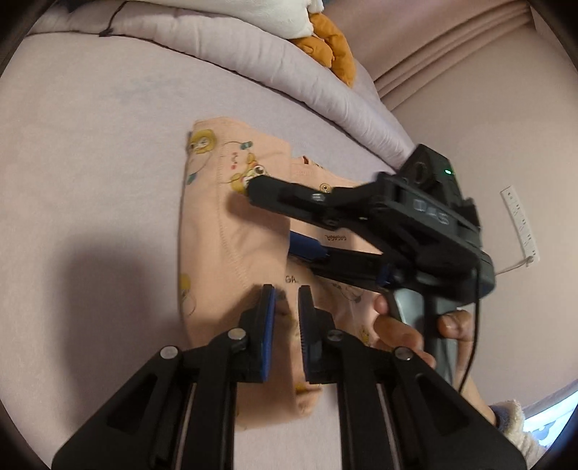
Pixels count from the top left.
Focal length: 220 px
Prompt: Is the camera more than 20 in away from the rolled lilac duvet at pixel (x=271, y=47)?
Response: No

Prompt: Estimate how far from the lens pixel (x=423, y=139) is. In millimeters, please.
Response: Approximately 1218 mm

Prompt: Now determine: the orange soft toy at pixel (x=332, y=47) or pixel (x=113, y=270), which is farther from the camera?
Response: The orange soft toy at pixel (x=332, y=47)

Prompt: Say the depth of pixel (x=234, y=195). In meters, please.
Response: Approximately 0.160 m

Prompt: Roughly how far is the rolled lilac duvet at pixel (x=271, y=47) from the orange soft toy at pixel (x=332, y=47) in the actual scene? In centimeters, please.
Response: Approximately 29.4 cm

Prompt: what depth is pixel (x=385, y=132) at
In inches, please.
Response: Approximately 20.6 in

